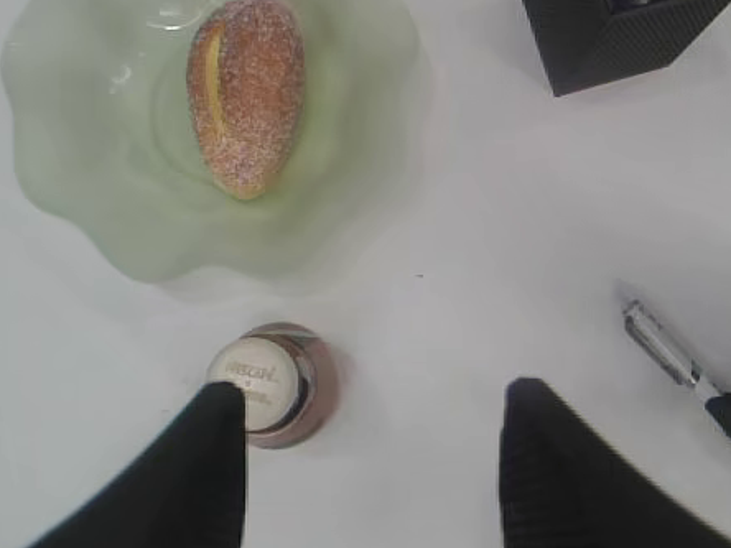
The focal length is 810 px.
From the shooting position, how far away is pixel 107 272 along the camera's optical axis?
1.517ft

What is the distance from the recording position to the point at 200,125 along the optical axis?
418 mm

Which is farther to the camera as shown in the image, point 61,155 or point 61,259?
point 61,259

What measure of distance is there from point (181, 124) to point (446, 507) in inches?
10.27

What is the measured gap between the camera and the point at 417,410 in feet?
1.478

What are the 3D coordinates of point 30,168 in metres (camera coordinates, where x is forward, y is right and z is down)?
(0.415, -0.172, -0.054)

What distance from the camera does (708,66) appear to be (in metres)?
0.477

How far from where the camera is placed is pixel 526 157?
0.470m

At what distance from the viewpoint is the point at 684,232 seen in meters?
0.464

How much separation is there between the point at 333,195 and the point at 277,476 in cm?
15.6

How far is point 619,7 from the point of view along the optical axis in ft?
1.378

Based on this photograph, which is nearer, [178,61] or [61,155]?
[61,155]

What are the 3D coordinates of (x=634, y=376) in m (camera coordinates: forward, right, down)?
(0.452, 0.148, 0.056)

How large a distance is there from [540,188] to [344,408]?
0.168 meters

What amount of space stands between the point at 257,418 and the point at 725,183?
1.050ft

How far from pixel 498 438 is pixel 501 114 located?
0.608 feet

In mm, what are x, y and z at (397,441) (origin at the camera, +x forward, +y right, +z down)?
(448, 17, 91)

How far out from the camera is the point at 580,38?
40.9 centimetres

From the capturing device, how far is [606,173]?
469 mm

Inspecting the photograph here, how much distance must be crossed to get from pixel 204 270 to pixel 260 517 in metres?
0.138
